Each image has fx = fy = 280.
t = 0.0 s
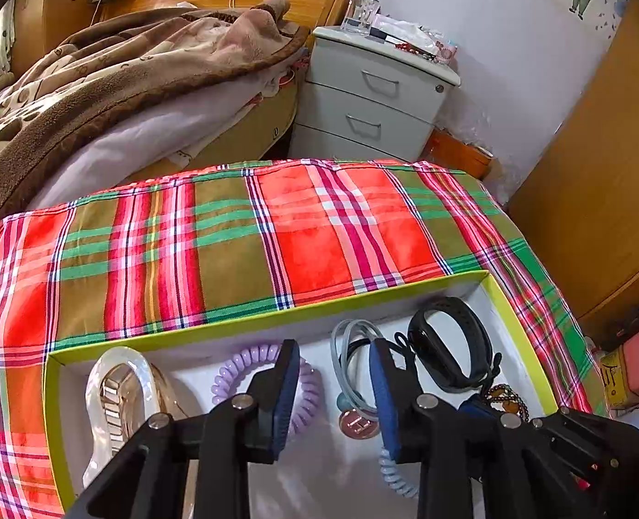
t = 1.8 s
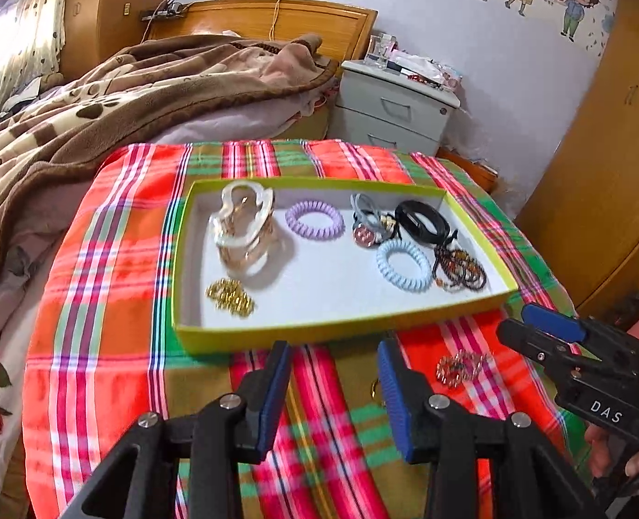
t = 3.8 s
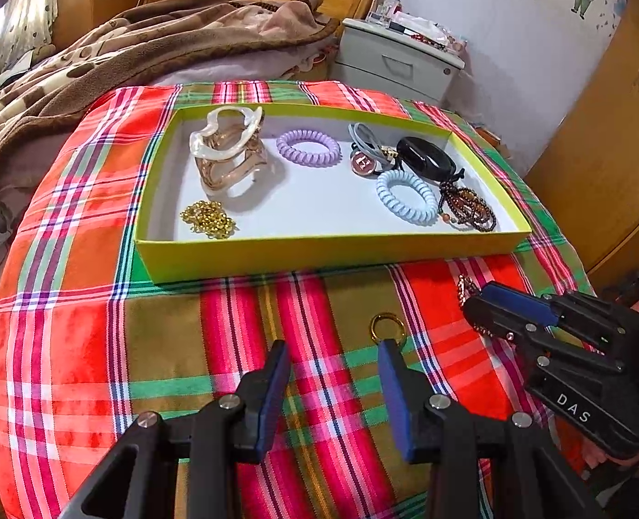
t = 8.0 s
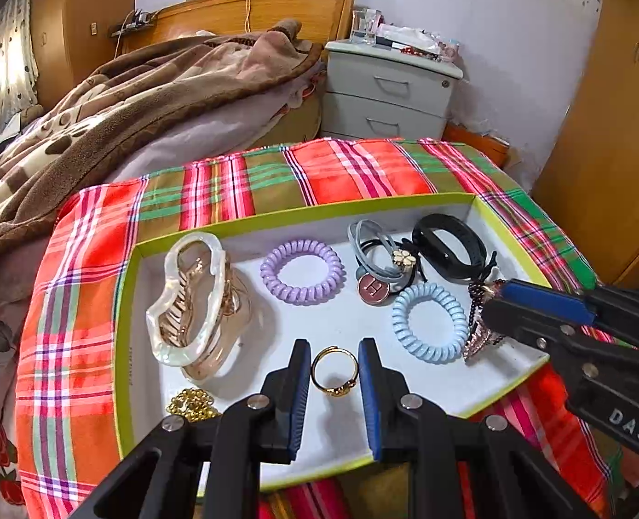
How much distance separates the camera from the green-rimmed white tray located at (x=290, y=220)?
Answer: approximately 7.5 in
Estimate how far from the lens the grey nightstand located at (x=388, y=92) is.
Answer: approximately 28.1 in
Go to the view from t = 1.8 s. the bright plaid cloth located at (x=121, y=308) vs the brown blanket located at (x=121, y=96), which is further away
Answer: the brown blanket
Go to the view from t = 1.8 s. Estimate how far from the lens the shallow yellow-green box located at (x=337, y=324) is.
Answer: approximately 6.4 in
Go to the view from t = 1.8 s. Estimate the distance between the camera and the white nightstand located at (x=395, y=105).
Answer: approximately 31.6 in
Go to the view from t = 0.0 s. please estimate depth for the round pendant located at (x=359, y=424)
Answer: approximately 4.8 in
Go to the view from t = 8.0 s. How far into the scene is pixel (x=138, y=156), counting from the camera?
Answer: approximately 14.1 in
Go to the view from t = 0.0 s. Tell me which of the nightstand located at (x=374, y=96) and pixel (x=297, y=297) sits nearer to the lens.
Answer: pixel (x=297, y=297)
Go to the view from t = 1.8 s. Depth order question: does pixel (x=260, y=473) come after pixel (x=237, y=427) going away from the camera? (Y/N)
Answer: Y
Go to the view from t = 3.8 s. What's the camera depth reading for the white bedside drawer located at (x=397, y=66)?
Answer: approximately 28.3 in
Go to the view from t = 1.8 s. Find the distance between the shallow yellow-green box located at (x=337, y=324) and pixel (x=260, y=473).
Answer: approximately 3.9 in
